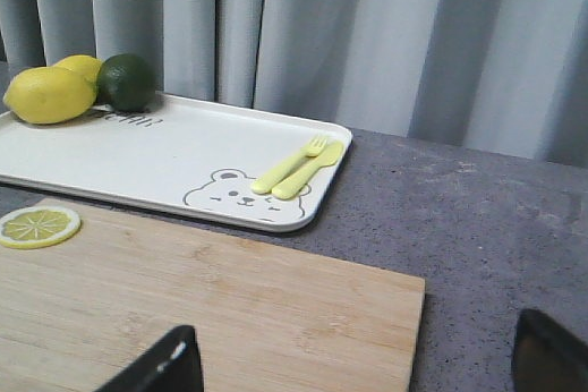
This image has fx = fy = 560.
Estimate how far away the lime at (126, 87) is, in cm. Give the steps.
Physical span ≈ 6.9 cm
Endpoints: (126, 53), (126, 111)
Span in pixels = 111 - 53 = 58 px
Distance from the camera = focal length · physical span / span in pixels = 560 · 6.9 / 58 = 66.6 cm
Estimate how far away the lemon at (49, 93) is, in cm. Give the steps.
Physical span ≈ 6.2 cm
Endpoints: (49, 67), (49, 122)
Span in pixels = 122 - 67 = 55 px
Distance from the camera = focal length · physical span / span in pixels = 560 · 6.2 / 55 = 63.1 cm
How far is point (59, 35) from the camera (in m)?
0.809
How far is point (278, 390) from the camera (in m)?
0.318
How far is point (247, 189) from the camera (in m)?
0.555
